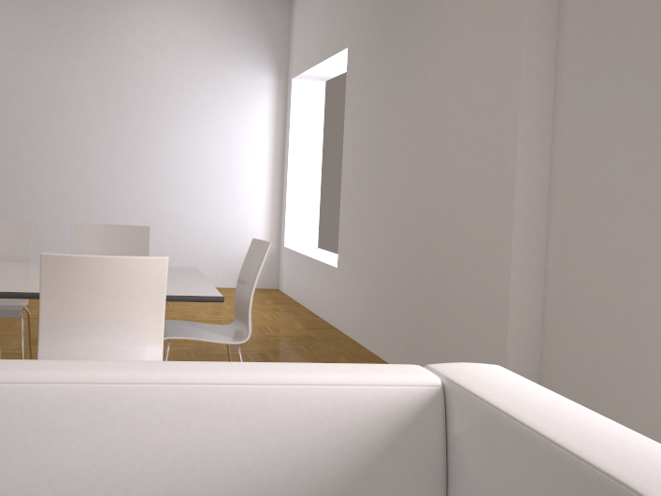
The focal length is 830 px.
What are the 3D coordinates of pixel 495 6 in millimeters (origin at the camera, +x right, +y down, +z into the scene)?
(881, -1289, 4423)

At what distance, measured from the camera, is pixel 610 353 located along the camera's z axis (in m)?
3.71

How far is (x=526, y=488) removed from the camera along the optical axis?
135cm

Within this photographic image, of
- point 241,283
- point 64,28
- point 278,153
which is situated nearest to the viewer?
point 241,283

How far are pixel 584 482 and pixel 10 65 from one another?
889cm

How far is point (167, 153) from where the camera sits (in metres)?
9.36

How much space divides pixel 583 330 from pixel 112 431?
2.88 metres

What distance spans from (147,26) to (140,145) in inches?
53.3

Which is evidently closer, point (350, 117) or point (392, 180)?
point (392, 180)

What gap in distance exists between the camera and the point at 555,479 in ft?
4.16

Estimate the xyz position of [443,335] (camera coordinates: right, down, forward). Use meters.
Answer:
(0.67, 0.52, 5.02)

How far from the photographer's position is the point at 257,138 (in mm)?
9619

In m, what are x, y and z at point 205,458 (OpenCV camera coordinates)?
(-0.23, 0.38, 1.52)

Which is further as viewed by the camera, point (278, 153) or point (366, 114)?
point (278, 153)

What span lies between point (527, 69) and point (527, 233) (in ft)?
2.67

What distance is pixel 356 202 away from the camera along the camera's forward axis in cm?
681

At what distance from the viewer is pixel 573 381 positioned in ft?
13.1

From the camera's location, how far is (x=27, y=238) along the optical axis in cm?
488

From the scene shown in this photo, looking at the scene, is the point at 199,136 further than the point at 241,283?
Yes

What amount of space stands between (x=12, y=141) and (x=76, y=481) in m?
8.22

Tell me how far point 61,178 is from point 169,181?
1210mm

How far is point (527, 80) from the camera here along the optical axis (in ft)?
13.6

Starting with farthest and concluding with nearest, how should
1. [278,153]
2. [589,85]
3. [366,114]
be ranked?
[278,153] → [366,114] → [589,85]
